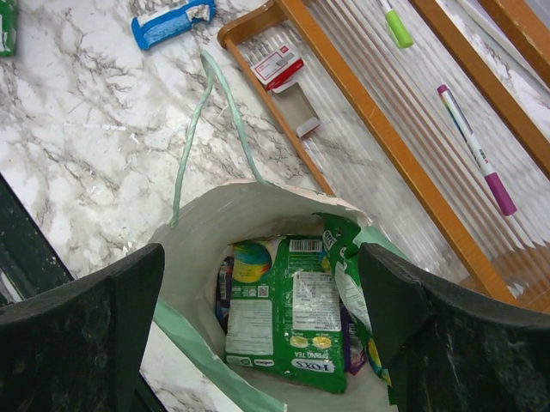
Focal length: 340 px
(1) Could you say whether the teal snack packet located at (285, 322) or the purple marker located at (504, 202) is closer to the end effector tips?
Solution: The teal snack packet is closer.
